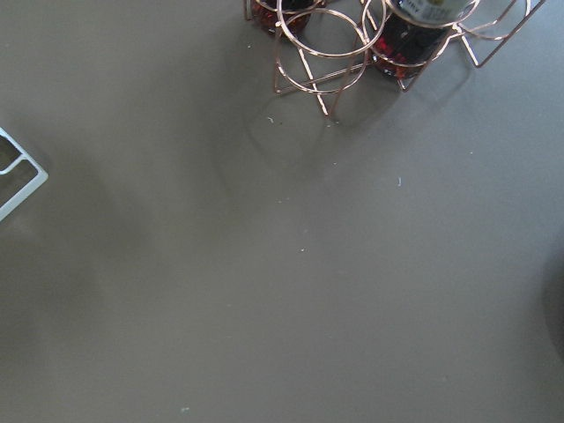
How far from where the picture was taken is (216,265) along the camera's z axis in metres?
0.38

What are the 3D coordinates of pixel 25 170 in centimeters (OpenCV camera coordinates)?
(-24.3, -4.1, 38.7)

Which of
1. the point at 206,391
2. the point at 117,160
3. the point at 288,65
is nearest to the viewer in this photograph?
the point at 206,391

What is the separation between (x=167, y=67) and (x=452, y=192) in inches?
12.33

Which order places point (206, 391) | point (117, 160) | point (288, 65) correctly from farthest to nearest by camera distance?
point (288, 65) → point (117, 160) → point (206, 391)

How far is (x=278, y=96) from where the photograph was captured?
0.42m

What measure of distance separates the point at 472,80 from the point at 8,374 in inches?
20.76

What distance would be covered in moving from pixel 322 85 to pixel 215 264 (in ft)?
0.69

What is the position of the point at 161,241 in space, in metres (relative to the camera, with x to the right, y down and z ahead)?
(-0.113, 0.025, 0.383)

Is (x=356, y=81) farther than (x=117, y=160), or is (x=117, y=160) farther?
(x=356, y=81)

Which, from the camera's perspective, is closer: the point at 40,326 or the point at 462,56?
the point at 40,326

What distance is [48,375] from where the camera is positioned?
1.164 feet

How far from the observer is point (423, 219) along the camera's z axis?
0.40 m

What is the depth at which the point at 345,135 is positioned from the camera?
0.41 metres

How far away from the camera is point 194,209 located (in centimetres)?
39.0

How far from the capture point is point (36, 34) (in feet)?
1.37

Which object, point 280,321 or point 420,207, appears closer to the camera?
point 280,321

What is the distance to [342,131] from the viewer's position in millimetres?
414

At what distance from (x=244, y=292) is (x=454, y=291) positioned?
19.8 cm

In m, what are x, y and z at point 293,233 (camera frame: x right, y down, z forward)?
(0.011, 0.018, 0.391)

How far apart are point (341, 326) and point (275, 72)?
25.7cm

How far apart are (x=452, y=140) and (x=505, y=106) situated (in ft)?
0.24

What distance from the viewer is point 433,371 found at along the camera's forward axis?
373 mm
